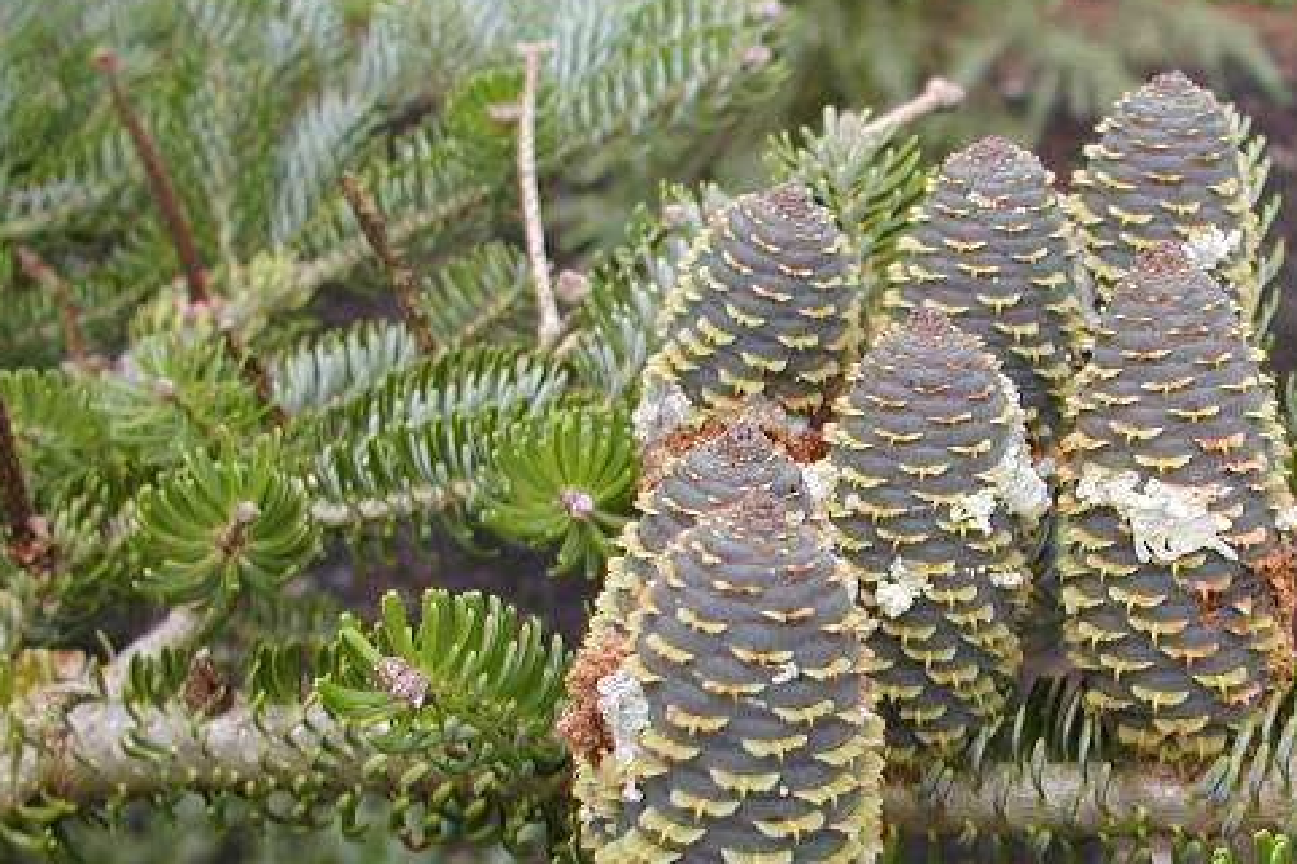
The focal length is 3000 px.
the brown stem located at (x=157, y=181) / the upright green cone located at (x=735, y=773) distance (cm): 14.2
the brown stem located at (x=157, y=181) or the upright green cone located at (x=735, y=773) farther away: brown stem
